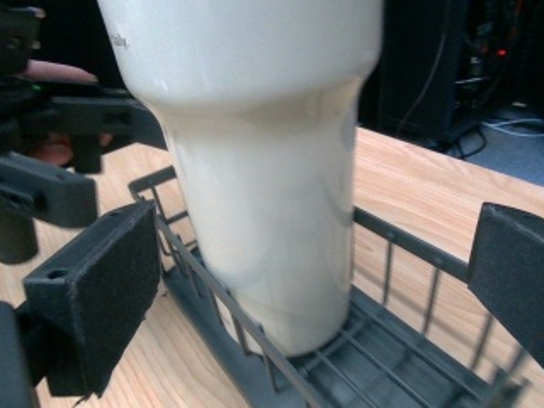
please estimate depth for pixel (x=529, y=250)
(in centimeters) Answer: 7.3 cm
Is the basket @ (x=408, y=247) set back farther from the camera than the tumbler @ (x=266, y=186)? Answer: yes
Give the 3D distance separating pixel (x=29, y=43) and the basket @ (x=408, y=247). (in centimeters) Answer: 23.4 cm
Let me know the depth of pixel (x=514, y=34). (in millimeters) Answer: 1604 mm
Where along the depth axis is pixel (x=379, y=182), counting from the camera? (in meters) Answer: 0.410 m
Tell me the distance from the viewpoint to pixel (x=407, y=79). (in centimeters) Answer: 157.5 cm
